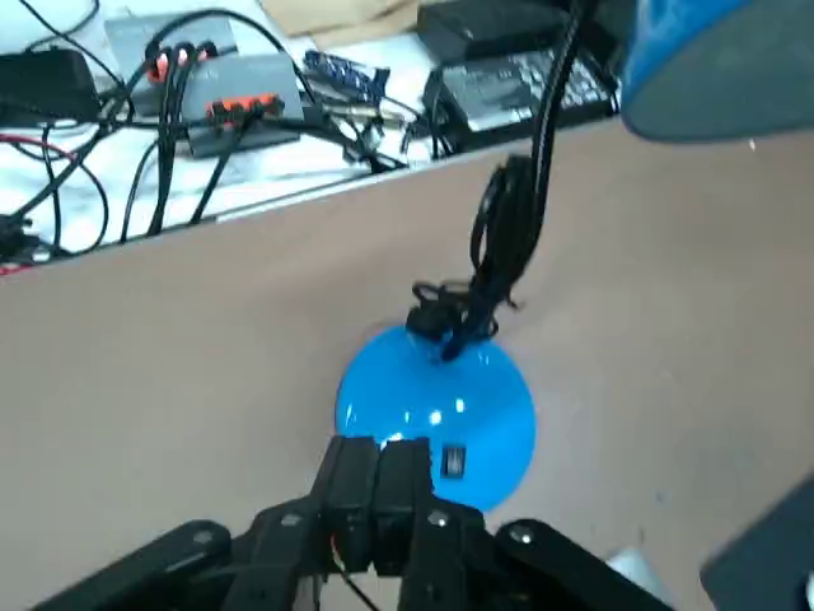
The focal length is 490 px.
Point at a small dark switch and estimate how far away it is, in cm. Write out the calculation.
Location: (452, 462)
Edge pixels: (452, 478), (454, 445)
Size in pixels = sqrt((454 - 452)^2 + (478 - 445)^2) = 33 px
Actual size ≈ 1.9 cm
Depth = focal length * actual size / size in pixels = 490 * 1.9 / 33 = 28.2 cm
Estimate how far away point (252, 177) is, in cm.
40.5
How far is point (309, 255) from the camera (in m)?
0.376
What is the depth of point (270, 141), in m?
0.420
